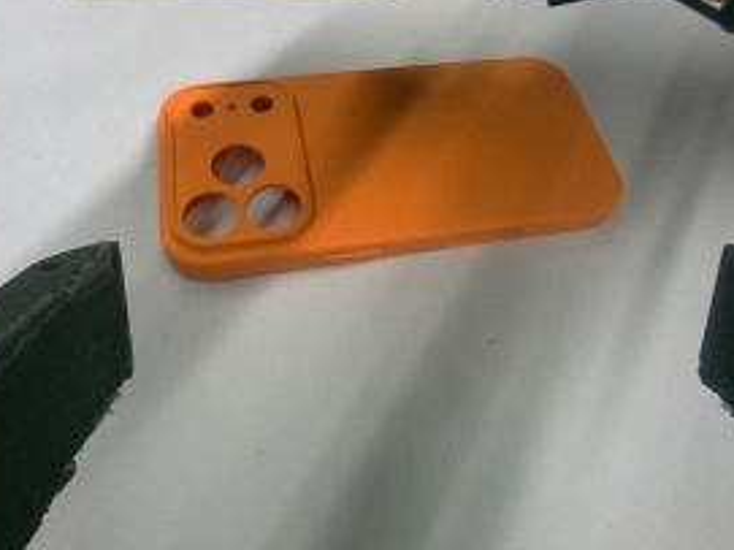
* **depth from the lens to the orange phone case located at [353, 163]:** 19.4 centimetres
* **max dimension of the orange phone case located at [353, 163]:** 15.0 centimetres
